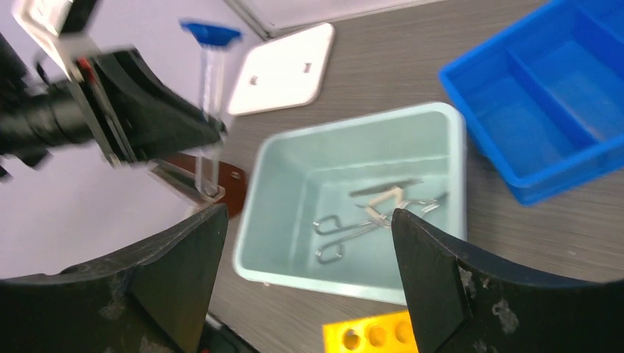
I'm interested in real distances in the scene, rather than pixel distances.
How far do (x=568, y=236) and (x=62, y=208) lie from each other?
2.857 feet

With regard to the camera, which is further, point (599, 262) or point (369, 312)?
point (369, 312)

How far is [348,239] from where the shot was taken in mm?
509

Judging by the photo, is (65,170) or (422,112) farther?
(65,170)

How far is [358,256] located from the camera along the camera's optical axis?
1.601 feet

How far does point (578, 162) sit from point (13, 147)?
0.538m

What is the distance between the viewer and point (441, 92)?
0.520 meters

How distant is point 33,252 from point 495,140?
0.868 metres

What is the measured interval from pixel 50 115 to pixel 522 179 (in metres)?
0.458

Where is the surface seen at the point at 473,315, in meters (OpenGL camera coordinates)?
(0.038, -0.033, -0.075)

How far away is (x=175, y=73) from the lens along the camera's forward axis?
0.788 metres

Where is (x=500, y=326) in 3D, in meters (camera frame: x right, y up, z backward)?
(0.038, -0.030, -0.064)

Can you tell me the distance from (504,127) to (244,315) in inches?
20.53

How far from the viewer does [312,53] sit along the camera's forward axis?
0.749 m

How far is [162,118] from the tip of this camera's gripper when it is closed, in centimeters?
21.1

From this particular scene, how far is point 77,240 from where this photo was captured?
0.692 metres

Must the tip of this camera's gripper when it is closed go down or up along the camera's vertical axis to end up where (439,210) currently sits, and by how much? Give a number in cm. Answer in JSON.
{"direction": "down", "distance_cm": 3.0}

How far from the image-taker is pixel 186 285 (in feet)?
0.342

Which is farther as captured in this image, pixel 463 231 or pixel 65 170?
pixel 65 170

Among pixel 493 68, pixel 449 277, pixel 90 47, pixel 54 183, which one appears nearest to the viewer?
pixel 449 277

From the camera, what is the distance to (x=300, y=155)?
513 millimetres

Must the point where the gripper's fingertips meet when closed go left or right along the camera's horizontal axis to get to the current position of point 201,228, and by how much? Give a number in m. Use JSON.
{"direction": "left", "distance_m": 0.039}

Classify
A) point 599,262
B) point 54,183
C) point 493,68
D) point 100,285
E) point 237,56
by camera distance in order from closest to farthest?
point 100,285 → point 599,262 → point 493,68 → point 54,183 → point 237,56

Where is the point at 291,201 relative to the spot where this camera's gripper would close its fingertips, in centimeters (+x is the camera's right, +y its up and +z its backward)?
(-3.4, -2.3, -37.4)

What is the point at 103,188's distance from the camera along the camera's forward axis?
2.332ft

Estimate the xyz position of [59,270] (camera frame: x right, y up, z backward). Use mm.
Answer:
(-546, -199, -676)

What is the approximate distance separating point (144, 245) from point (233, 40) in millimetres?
232
